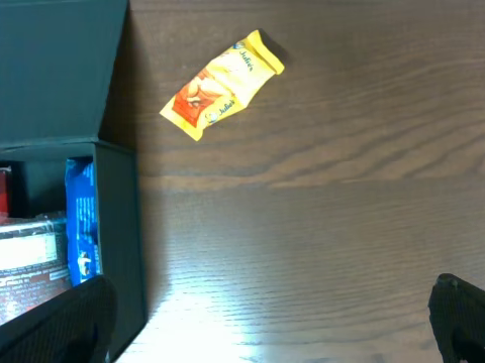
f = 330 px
Operator: A gripper heading camera-left to come level with the blue packet at (84, 265) halts here. Which error is this, overshot or stopped short?
Robot: stopped short
Operator: If you push the blue packet at (84, 265) sideways from its left side, as seen from the camera, does it move away from the gripper or toward the gripper?
Robot: toward the gripper
